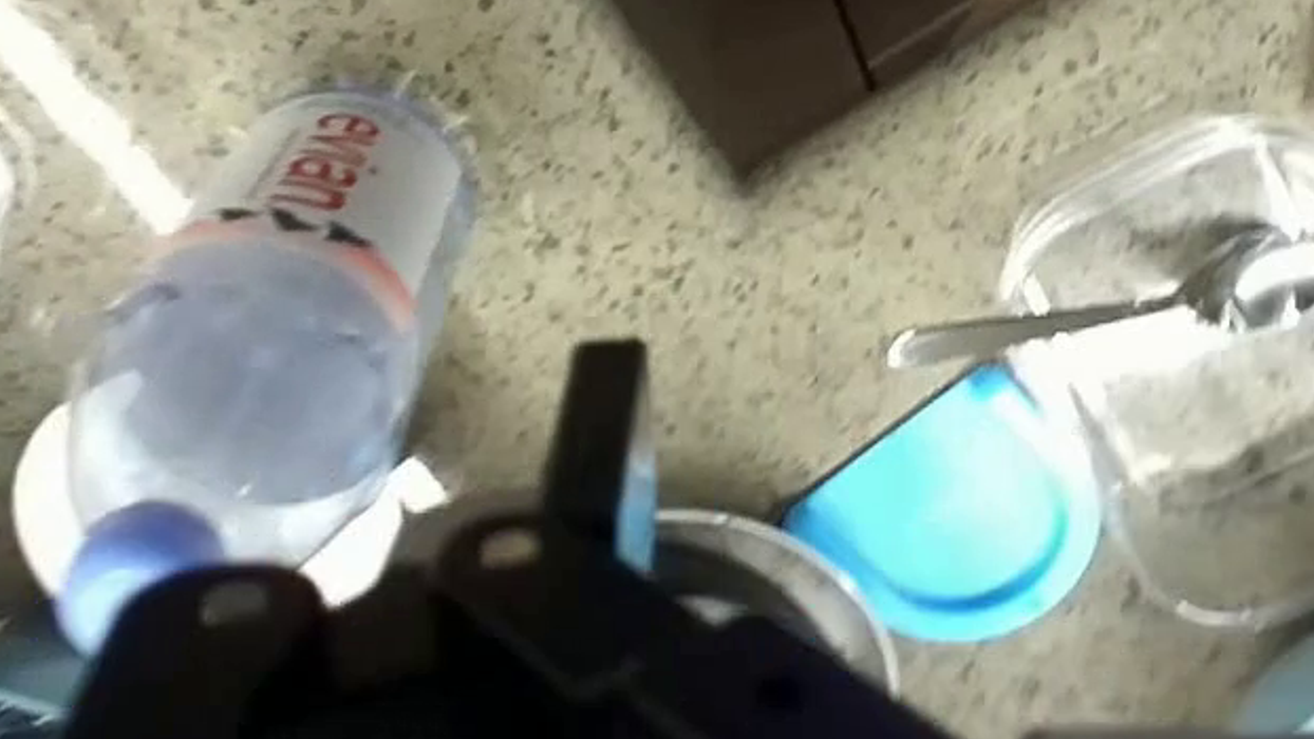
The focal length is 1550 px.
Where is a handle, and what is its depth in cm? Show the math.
Location: (983, 336)
Endpoints: (886, 351), (1138, 318)
Span in pixels = sqrt((1138 - 886)**2 + (351 - 318)**2) = 254 px
Actual span ~ 9.2 cm
Depth = focal length * actual span / span in pixels = 1550 * 9.2 / 254 = 56.1 cm
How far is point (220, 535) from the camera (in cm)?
32.2
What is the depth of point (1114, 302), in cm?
56.7
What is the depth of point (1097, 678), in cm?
63.7
